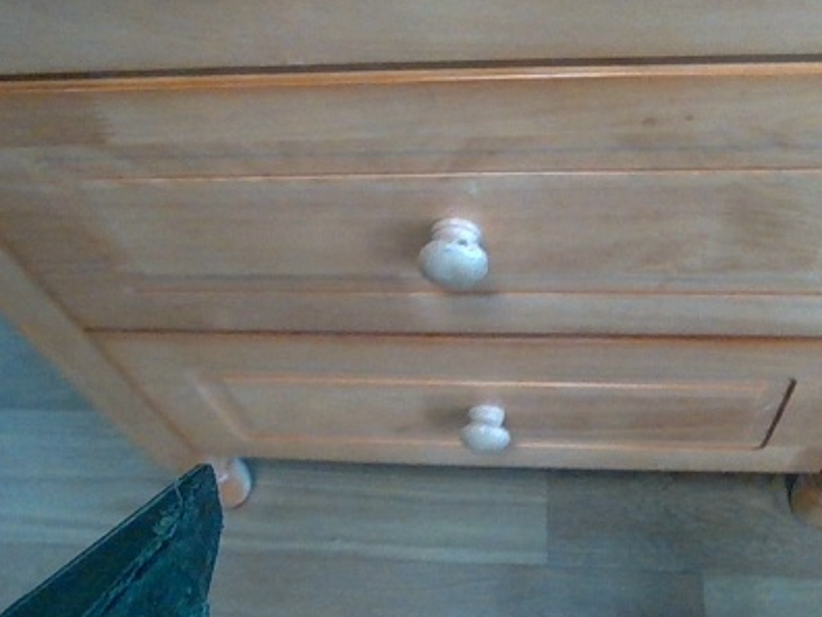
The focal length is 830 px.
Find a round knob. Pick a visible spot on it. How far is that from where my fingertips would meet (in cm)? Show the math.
Where the fingertips would meet: at (541, 486), depth ≈ 10.0 cm
Round knob: at (455, 260), depth ≈ 28.6 cm
Forward = object depth − fingertip depth = 28.6 − 10.0 = 18.6 cm
Right of the fingertips ≈ -1.5 cm
Down from the fingertips ≈ -3.6 cm
Distance = √(forward² + right² + down²) = √(18.6² + (-1.5)² + (-3.6)²) = 19.0 cm
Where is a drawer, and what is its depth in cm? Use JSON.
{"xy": [588, 404], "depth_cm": 40.9}
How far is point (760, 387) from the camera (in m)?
0.386
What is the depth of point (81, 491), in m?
0.628
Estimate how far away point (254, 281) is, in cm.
33.8
